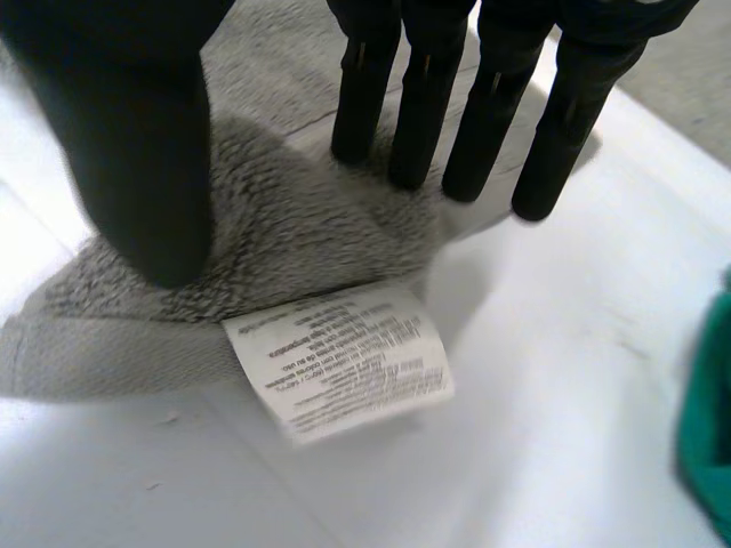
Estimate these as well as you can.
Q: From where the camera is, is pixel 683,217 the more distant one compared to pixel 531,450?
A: yes
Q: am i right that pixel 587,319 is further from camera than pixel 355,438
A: yes
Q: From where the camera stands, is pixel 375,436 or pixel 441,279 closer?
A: pixel 375,436
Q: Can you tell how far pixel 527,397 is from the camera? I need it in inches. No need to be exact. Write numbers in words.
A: seven inches
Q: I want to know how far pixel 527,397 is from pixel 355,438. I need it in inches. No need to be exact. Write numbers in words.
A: three inches
